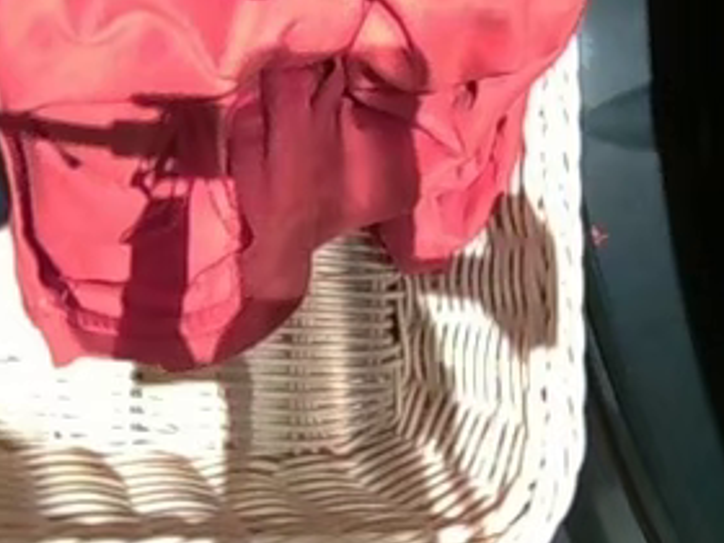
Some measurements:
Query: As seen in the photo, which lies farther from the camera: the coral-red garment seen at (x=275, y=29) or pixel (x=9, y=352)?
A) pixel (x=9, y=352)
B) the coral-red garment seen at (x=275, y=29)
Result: A
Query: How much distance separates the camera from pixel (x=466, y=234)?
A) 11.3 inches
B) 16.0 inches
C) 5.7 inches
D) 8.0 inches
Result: A
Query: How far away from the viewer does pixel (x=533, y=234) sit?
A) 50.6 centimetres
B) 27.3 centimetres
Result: B
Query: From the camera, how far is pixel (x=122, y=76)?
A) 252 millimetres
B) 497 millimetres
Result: A
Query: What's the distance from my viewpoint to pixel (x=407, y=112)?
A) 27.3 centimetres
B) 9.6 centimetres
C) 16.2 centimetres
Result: A
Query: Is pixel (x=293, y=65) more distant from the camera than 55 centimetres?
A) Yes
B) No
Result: B
